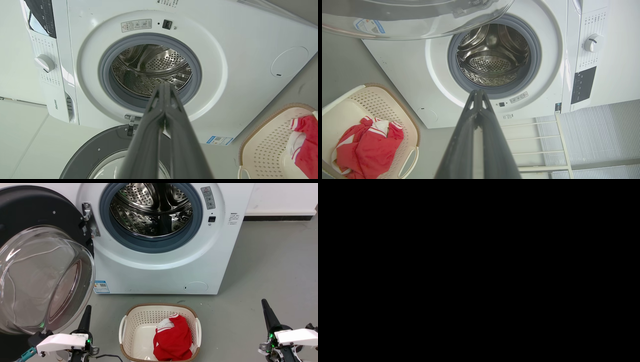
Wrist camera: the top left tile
Find the real distance, not the image one, between pixel (51, 92) and pixel (315, 153). Measure in meters. Number only.
0.789
Tell me how far into the scene the door at pixel (99, 158) sits, measured from the camera. Measure in meters. Number only.
0.570
How distant is pixel (83, 108) from pixel (39, 60)? Measure in meters. Number only.
0.231
